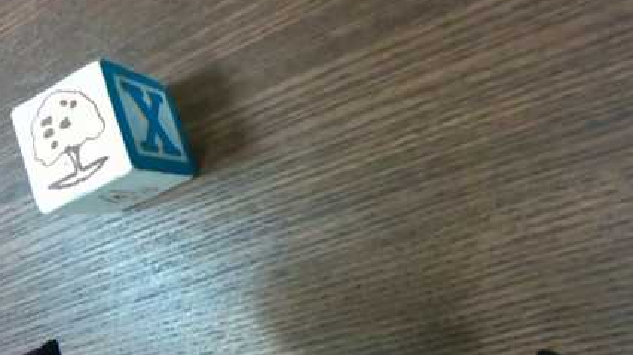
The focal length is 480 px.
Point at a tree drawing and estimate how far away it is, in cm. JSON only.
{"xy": [67, 125], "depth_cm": 11.9}
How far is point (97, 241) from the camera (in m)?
0.153
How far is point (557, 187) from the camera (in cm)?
11.2
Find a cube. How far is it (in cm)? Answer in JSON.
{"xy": [100, 135], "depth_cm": 11.6}
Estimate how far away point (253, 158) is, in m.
0.136
